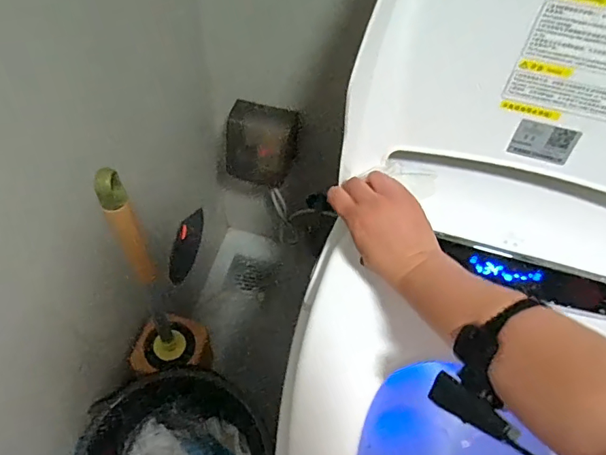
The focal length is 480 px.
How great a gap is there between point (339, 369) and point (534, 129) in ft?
1.090

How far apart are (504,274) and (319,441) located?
271 millimetres

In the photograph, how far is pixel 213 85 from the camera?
0.765 meters

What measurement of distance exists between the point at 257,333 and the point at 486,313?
722 millimetres

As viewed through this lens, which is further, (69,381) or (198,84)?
(198,84)

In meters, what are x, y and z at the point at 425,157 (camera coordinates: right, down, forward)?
(0.142, -0.082, 0.574)

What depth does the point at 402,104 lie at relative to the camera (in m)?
0.548

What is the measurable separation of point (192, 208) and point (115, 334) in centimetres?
26.6

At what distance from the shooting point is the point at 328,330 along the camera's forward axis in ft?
1.853

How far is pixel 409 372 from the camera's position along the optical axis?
28.06 inches

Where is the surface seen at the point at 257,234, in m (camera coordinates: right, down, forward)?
(-0.108, 0.017, 1.113)

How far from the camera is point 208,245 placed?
38.34 inches

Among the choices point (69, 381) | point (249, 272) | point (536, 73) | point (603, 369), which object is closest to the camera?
point (603, 369)

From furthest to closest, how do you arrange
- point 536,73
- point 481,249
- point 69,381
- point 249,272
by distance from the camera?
point 249,272
point 69,381
point 481,249
point 536,73

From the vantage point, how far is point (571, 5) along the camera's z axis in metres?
0.453

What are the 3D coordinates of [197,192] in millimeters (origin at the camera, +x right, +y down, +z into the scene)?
(-190, -63, 844)

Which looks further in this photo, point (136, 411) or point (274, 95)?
point (274, 95)

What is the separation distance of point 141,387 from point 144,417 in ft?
0.140

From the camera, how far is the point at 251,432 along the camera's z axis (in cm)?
76.0

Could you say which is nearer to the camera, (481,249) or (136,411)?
(481,249)

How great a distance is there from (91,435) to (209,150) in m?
0.482

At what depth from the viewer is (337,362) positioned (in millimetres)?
555

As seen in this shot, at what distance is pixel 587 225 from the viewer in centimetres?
62.0
